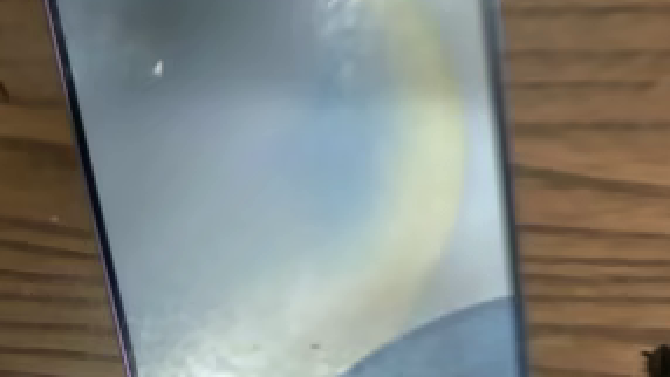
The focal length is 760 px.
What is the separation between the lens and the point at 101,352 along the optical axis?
5.87 inches

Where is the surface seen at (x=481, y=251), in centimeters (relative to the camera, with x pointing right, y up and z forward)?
(2.7, -1.1, 14.5)

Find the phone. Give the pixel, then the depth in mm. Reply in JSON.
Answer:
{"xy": [291, 148], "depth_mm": 136}

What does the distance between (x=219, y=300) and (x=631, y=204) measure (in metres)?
0.083

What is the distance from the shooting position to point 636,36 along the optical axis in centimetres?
14.6

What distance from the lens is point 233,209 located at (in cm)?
13.7

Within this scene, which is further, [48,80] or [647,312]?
[647,312]

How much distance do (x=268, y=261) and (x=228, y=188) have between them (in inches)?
0.61

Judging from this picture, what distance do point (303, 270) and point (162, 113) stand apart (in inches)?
1.51

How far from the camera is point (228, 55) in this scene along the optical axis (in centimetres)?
12.9

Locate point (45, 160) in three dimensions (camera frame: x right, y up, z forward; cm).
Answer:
(-5.3, 0.5, 13.7)

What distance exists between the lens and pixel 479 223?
5.63 inches

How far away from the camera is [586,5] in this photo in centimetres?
14.3

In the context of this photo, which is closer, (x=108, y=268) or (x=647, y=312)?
(x=108, y=268)

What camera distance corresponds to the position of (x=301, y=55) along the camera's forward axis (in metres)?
0.131

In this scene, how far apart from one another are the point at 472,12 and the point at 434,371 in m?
0.068

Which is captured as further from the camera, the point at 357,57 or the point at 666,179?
the point at 666,179

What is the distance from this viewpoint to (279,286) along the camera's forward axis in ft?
0.466
